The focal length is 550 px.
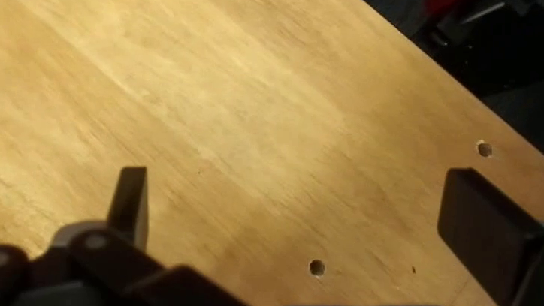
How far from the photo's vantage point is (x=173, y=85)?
330mm

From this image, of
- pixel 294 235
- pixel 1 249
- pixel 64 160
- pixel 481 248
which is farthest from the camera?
pixel 294 235

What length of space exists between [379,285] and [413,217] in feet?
0.155

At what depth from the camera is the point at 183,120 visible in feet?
1.082

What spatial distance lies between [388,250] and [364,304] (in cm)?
3.5

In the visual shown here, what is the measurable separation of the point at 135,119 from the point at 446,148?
19.6 centimetres

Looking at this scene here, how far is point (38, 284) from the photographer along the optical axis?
105 mm

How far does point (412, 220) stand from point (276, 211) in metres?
0.086

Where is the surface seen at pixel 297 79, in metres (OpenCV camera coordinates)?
(0.015, -0.046, 0.349)

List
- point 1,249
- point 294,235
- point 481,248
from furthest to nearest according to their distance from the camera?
1. point 294,235
2. point 481,248
3. point 1,249

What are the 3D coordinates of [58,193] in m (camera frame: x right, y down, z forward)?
(-0.124, 0.024, 0.310)

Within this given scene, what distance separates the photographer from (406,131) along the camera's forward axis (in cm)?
36.3

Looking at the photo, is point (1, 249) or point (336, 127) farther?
point (336, 127)

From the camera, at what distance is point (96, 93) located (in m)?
0.319

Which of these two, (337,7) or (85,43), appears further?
(337,7)

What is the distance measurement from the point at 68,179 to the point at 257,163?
114 millimetres

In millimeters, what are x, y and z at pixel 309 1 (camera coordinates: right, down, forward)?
(24, -97, 355)

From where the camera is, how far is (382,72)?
362 millimetres

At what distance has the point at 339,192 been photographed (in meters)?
0.349

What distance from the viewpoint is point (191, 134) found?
33.0 cm

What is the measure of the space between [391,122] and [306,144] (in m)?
0.057

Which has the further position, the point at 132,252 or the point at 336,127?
the point at 336,127

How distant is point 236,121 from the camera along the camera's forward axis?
33.7 cm
